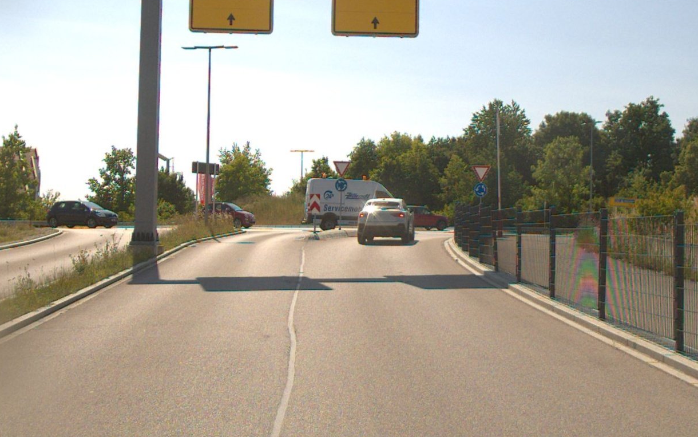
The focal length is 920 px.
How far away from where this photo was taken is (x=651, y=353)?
31.7ft

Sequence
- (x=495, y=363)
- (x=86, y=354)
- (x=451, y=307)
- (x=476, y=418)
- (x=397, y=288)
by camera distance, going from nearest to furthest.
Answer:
1. (x=476, y=418)
2. (x=495, y=363)
3. (x=86, y=354)
4. (x=451, y=307)
5. (x=397, y=288)

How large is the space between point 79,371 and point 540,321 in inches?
239

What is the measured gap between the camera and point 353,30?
25411mm

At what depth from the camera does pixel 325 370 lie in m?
8.54

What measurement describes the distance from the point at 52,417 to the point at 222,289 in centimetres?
965

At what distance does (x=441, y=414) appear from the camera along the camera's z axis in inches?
270

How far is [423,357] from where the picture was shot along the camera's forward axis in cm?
936

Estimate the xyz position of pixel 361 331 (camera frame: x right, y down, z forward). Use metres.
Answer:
(0.15, 1.30, 11.22)

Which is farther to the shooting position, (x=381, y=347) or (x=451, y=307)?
(x=451, y=307)

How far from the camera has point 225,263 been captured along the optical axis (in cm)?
2284

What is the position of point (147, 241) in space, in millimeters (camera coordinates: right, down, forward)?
(-5465, 593, 24980)

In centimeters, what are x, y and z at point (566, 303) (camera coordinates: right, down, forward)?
(315, 116, 1350)

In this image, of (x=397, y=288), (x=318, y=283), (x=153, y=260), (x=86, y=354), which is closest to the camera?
(x=86, y=354)

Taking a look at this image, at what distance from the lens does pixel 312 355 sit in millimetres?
9410

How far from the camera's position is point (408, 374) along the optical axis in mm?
8351

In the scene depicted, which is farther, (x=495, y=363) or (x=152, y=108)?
(x=152, y=108)

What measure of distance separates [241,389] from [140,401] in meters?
0.82

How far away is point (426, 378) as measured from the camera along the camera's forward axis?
8.22 m

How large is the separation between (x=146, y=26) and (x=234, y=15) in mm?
2451

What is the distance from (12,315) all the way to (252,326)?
10.4 ft

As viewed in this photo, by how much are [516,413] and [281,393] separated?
192 centimetres
